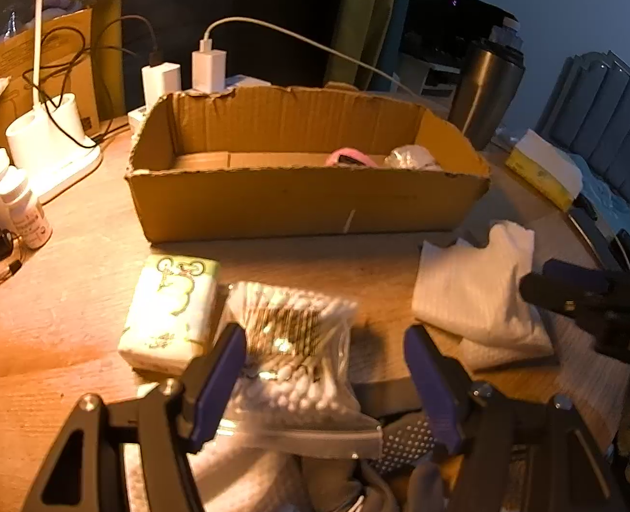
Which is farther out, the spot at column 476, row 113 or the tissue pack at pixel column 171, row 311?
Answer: the spot at column 476, row 113
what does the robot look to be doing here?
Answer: Probably tidying small items into a box
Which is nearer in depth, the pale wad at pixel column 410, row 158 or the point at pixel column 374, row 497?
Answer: the point at pixel column 374, row 497
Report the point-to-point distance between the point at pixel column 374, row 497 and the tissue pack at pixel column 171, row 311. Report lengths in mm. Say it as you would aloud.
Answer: one hundred thirty-one millimetres
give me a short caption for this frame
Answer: Gripper over a cluttered desk
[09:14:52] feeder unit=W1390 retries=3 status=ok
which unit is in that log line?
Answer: W1390
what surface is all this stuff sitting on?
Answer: It's sitting on a wooden tabletop.
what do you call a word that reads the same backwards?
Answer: It's called a palindrome.
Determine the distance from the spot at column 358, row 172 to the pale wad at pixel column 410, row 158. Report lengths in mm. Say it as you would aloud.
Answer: ninety-eight millimetres
